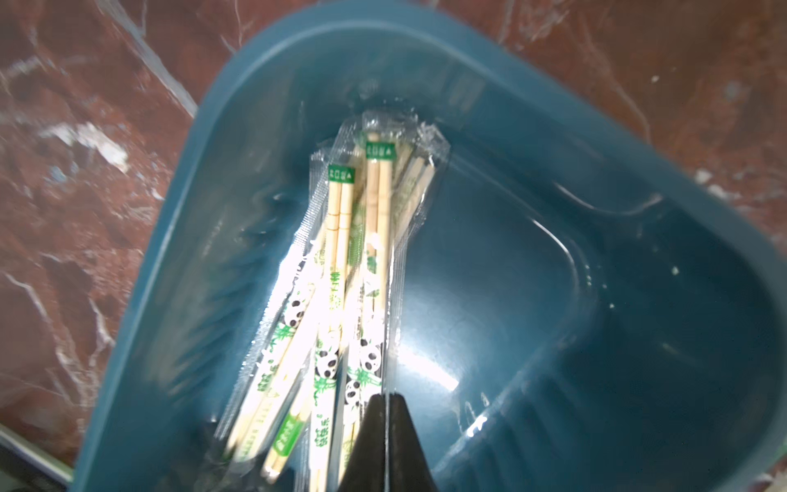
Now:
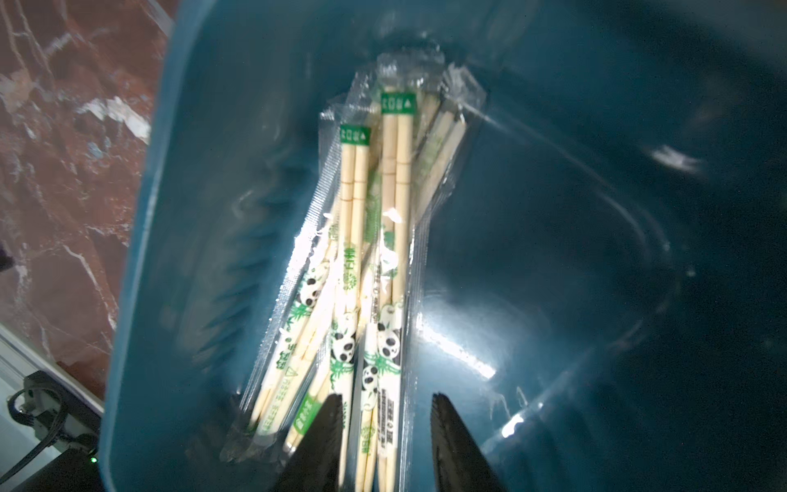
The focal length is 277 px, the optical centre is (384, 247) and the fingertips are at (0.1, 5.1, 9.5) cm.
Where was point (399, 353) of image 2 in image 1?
[380, 366]
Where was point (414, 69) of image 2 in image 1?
[393, 124]
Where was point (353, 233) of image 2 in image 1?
[338, 258]
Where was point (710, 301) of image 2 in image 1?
[619, 310]
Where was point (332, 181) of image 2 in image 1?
[319, 212]
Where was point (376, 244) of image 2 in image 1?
[359, 268]
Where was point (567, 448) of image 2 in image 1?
[524, 439]
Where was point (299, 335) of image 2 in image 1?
[281, 356]
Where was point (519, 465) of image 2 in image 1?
[486, 459]
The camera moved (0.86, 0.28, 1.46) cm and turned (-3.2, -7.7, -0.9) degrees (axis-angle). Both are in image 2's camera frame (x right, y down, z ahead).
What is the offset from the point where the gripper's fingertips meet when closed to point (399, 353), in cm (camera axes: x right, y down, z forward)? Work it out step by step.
In image 1: (380, 366)
Lens distortion: small
With the camera's turn undone = (380, 366) rotated by (3.2, 7.7, 0.9) degrees = (415, 349)
Shift in x = 415 - 399 = 16 px
Pixels from centre = 415 - 384 = 31 px
Depth = (focal length × move right - pixels from centre × move ahead) / shift = (277 × 0.86 - 31 × 1.46) / 16 = (238.22 - 45.26) / 16 = 192.96 / 16 = 12.1 cm
Right of the camera ≈ 0.6 cm
Down from the camera ≈ 4.3 cm
From the fingertips = (right, down, depth) - fingertips = (0.6, 4.3, 12.1) - (0.1, 5.1, 9.5) = (0.5, -0.8, 2.6) cm
Would closing now pinch that exact spot? no
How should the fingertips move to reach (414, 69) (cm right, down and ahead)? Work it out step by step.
In image 1: (393, 124)
Lens distortion: small
With the camera's turn undone = (393, 124) rotated by (3.2, 7.7, 0.9) degrees = (434, 104)
Shift in y = 104 - 69 = 35 px
Pixels from centre = 104 - 247 = -143 px
Depth = (focal length × move down - pixels from centre × move ahead) / shift = (277 × 0.28 - (-143) × 1.46) / 35 = (77.56 - (-208.78)) / 35 = 286.34 / 35 = 8.2 cm
Right of the camera ≈ 0.9 cm
Down from the camera ≈ -4.9 cm
From the fingertips = (right, down, depth) - fingertips = (0.9, -4.9, 8.2) - (0.1, 5.1, 9.5) = (0.8, -10.0, -1.3) cm
Would closing now pinch that exact spot? no
